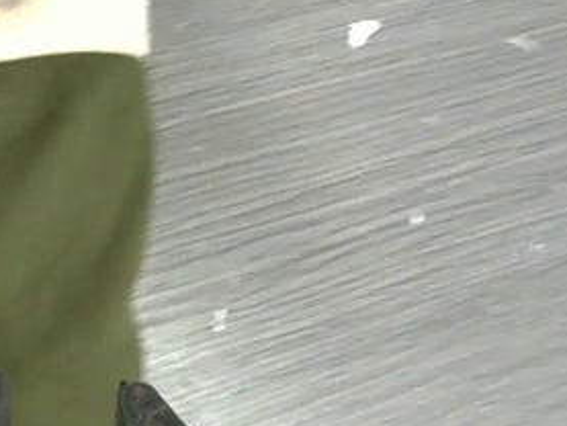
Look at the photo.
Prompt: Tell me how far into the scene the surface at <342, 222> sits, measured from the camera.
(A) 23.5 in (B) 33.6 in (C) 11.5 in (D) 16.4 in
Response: C

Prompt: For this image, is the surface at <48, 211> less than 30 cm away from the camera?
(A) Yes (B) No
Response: A

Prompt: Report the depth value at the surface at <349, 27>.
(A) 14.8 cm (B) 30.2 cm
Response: B

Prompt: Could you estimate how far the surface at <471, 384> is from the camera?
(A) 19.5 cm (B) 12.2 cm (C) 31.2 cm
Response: C

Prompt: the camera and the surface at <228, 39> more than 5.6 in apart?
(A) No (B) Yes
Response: B

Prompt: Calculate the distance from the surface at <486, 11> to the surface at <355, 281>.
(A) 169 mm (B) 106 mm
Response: B

